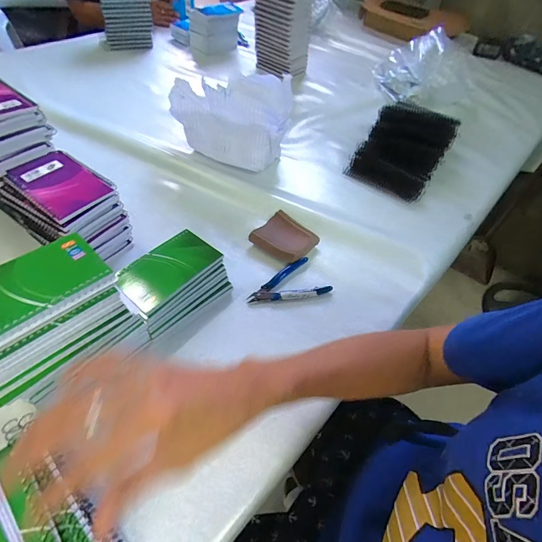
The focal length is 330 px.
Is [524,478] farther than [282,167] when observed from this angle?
No

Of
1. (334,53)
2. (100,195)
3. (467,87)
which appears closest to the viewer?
(100,195)

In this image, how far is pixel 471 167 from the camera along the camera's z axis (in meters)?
0.754

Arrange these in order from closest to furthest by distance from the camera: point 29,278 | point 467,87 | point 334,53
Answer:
point 29,278, point 467,87, point 334,53

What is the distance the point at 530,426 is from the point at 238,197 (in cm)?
51.8

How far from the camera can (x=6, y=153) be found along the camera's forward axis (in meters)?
0.457

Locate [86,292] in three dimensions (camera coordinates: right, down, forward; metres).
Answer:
(-0.172, 0.020, 0.308)

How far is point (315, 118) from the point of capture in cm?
85.9

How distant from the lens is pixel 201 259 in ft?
1.520

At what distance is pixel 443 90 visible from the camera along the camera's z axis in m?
0.857

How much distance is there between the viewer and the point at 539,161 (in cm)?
137.7

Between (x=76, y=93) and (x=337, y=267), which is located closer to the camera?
(x=337, y=267)

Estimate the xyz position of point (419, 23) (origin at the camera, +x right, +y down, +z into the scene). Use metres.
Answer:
(0.584, -0.974, 1.294)

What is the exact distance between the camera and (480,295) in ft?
5.585

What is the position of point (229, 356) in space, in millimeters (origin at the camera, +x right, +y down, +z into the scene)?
(-54, 111, 428)

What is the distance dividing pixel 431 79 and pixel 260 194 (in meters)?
0.603

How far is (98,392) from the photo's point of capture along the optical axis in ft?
0.676

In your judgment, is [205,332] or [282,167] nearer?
[205,332]

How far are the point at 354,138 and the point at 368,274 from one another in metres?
0.425

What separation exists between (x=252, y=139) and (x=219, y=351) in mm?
397

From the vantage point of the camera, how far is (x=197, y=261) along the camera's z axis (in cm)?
46.1

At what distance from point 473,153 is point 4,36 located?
2.543 meters

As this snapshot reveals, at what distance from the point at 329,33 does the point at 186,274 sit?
117.3 cm
